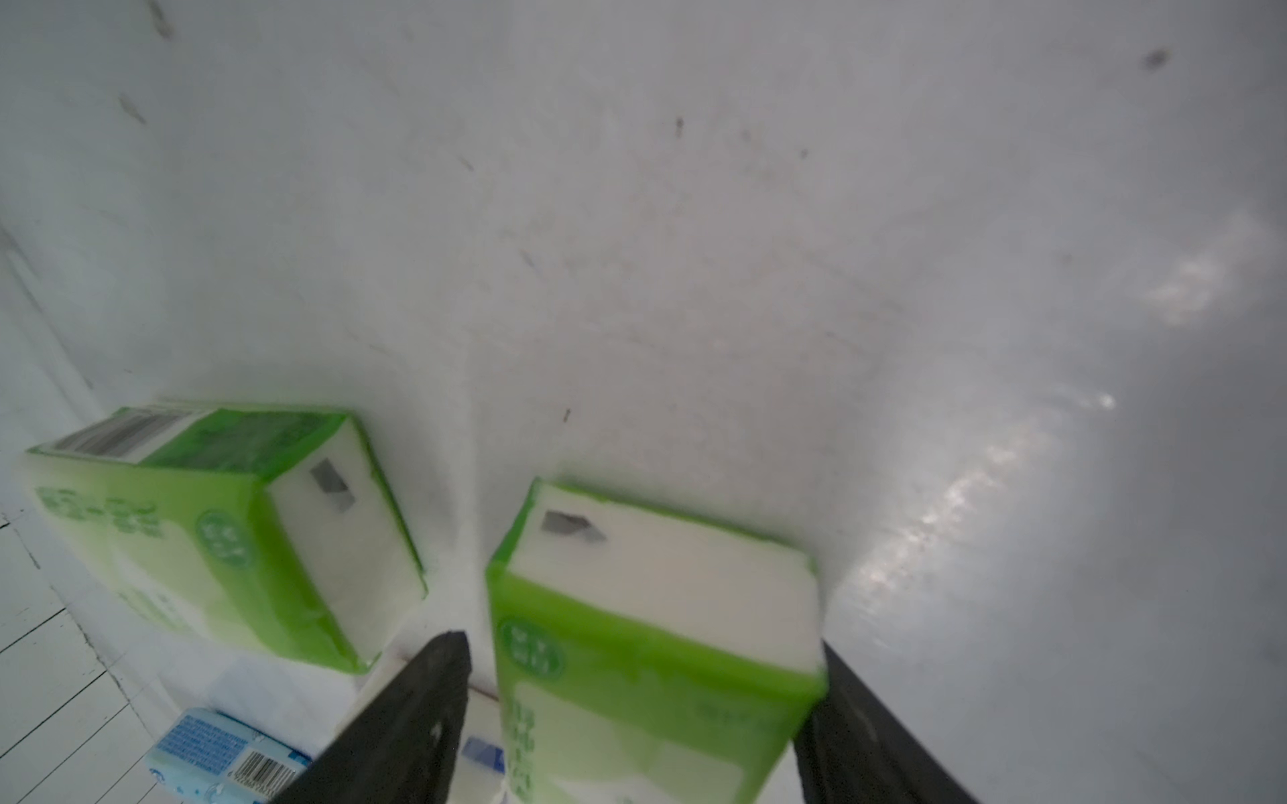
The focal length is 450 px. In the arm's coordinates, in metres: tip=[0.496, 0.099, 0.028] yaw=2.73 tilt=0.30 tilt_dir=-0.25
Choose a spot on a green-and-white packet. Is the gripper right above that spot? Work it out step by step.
Green-and-white packet: pixel (654, 625)
Spot straight below the gripper: (630, 659)
Gap right in the picture ≈ 0.007 m
Gap up in the picture ≈ 0.031 m
Picture right, in the arm's axes = (cos(yaw), sin(yaw)) = (cos(2.73), sin(2.73)) = (-0.916, 0.400)
Picture up, in the arm's axes = (-sin(yaw), cos(yaw)) = (-0.400, -0.916)
Move = gap right × picture right + gap up × picture up = 0.007 × (-0.916, 0.400) + 0.031 × (-0.400, -0.916) = (-0.019, -0.026) m
Goal = tip + move = (0.496, 0.099) + (-0.019, -0.026) = (0.477, 0.073) m
Distance to move = √((-0.019)² + (-0.026)²) = 0.032 m
Lined up (within 0.02 m)? 0.032 ≥ 0.02, so no
